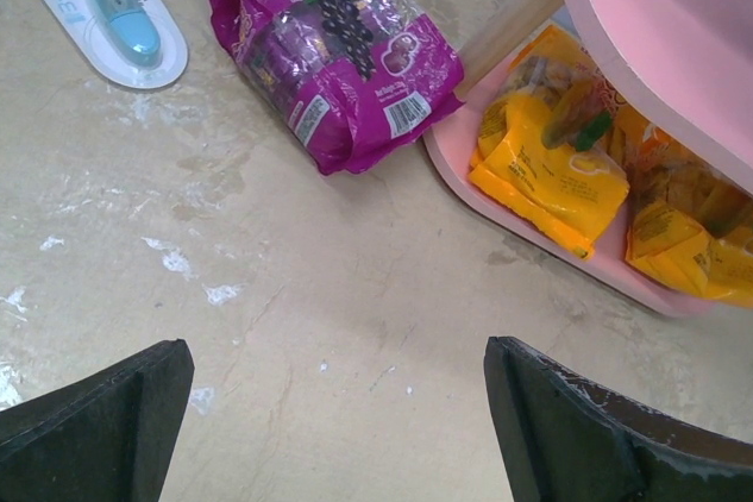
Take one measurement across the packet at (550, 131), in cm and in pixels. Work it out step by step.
True span ≈ 13.1 cm
Opposite edges: (497, 98), (626, 178)
Apparent span = √((626 − 497)² + (178 − 98)²) = 152 px
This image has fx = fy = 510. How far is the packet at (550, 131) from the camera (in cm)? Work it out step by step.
Depth = focal length × true span / apparent span = 510 × 13.1 / 152 = 44.0 cm
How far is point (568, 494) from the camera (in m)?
0.094
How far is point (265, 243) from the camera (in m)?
0.370
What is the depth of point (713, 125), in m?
0.305
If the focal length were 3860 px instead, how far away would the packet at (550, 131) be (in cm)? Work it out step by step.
Depth = focal length × true span / apparent span = 3860 × 13.1 / 152 = 332.7 cm
